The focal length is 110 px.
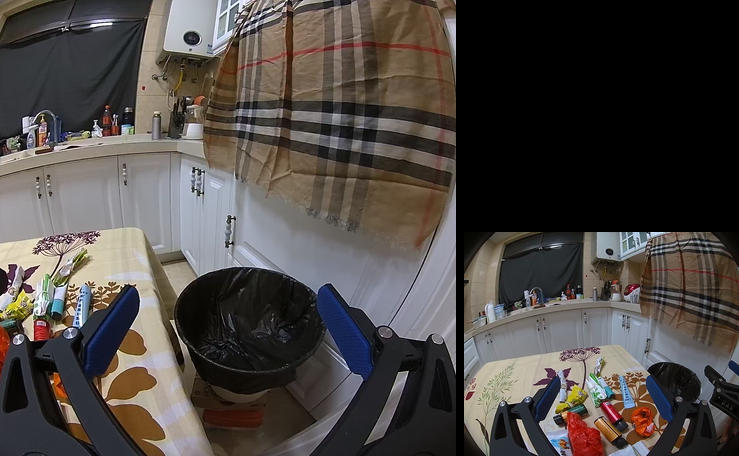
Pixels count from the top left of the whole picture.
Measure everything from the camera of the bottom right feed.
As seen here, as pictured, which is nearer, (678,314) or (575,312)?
(678,314)

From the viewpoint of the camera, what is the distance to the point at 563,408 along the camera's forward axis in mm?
171

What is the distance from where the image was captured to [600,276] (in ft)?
4.574

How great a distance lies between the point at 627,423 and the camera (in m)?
0.164

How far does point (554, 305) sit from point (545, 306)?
4.11 inches

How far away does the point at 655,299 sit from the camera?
50.7cm

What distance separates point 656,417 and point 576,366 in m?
0.277

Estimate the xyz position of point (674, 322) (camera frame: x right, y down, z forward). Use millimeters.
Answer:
(350, -126, 424)

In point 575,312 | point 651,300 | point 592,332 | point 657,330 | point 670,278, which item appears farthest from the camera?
point 592,332

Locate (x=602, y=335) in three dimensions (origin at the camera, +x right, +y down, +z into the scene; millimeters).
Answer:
(-3, -146, 1259)

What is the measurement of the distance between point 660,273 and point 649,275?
0.097 meters

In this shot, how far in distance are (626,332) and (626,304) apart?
0.261 meters

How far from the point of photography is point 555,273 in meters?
1.204

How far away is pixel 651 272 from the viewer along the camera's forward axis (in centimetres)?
48.1

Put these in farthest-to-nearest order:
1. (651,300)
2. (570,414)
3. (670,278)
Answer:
(651,300), (670,278), (570,414)

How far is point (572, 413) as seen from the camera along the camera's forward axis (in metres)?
0.149

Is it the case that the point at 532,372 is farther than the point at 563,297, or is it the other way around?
the point at 563,297

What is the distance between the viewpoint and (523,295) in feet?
3.711

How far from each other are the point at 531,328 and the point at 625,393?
1091 millimetres

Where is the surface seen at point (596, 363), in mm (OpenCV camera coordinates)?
(-18, 48, 321)

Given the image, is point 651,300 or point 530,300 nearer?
point 651,300

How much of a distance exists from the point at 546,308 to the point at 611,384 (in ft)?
3.159

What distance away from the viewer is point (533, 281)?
44.27 inches
